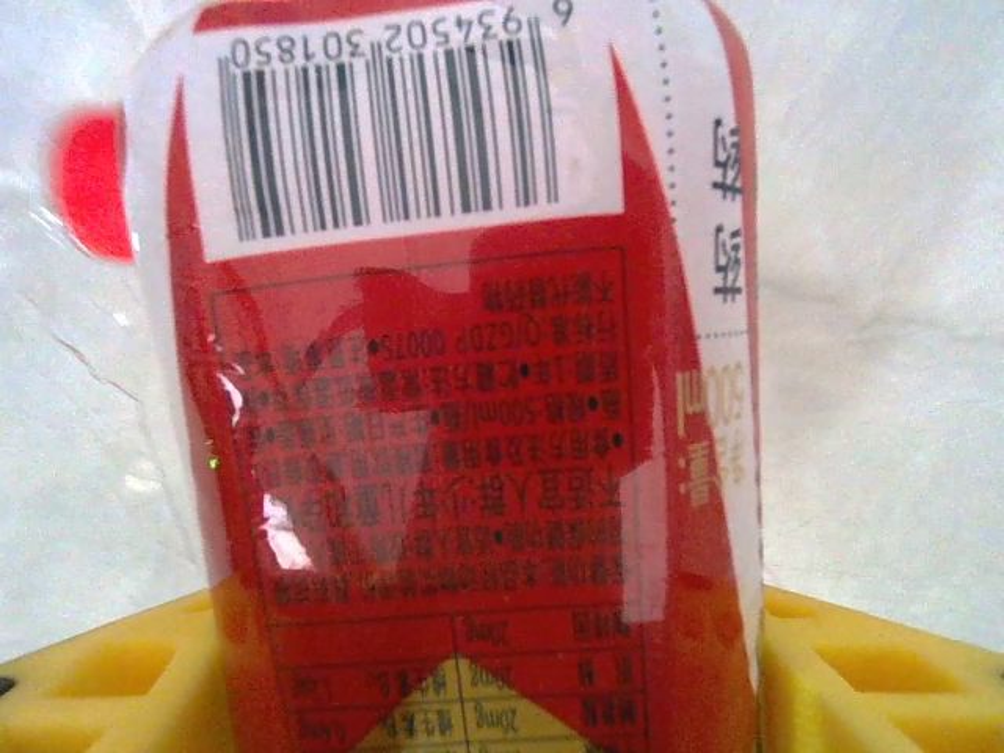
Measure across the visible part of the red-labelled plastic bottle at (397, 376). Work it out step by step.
True size ≈ 5.6 cm
Endpoints: (168, 376), (755, 376)
Size in pixels = 755 - 168 = 587 px
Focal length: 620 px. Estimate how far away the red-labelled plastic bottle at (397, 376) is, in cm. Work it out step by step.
Depth = focal length · true size / size in pixels = 620 · 5.6 / 587 = 5.9 cm
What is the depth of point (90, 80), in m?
0.169
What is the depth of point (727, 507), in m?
0.058
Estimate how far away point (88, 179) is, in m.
0.120
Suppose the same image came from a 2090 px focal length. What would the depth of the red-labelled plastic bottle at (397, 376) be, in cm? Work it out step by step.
Depth = focal length · true size / size in pixels = 2090 · 5.6 / 587 = 19.9 cm
